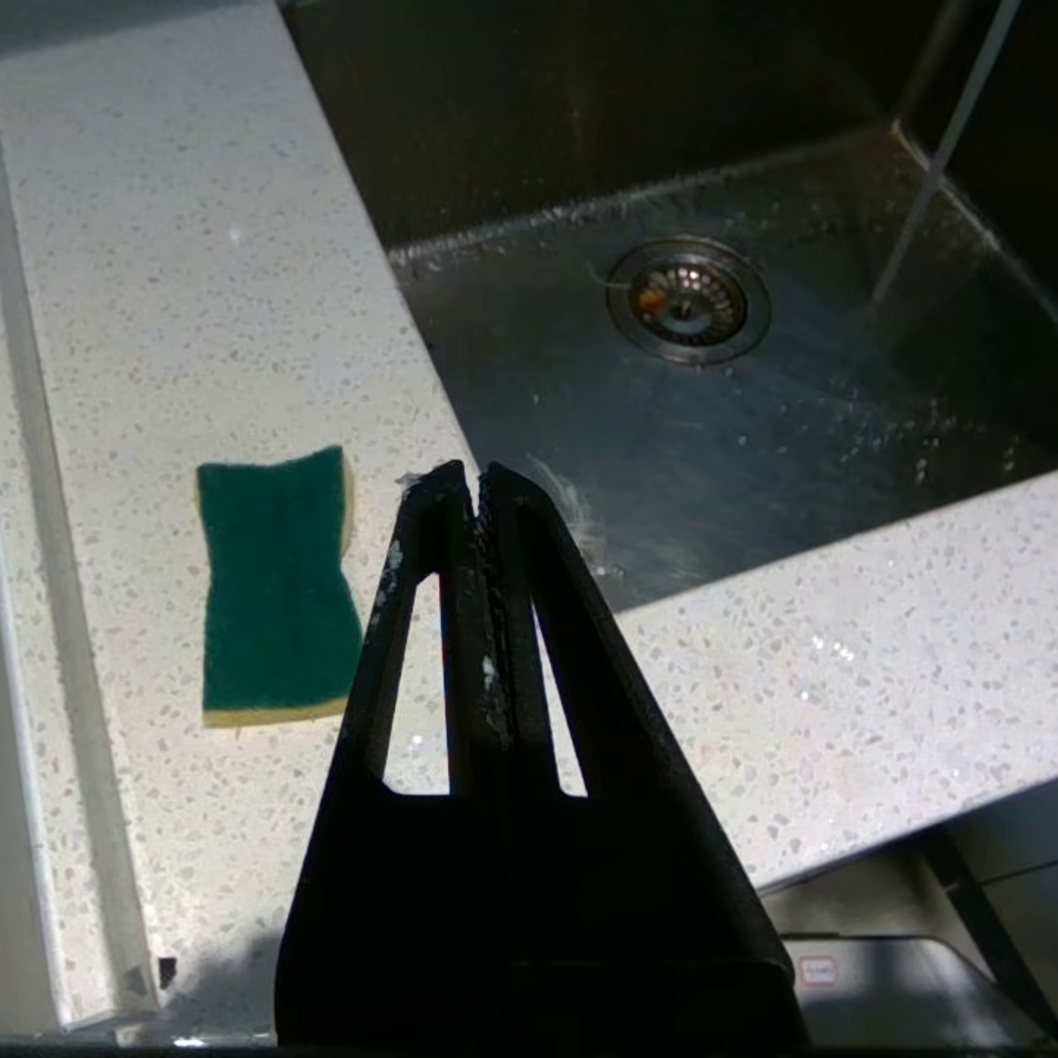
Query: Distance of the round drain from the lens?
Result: approximately 703 mm
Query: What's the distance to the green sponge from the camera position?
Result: approximately 356 mm
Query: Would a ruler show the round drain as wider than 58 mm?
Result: yes
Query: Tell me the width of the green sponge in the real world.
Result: approximately 49 mm
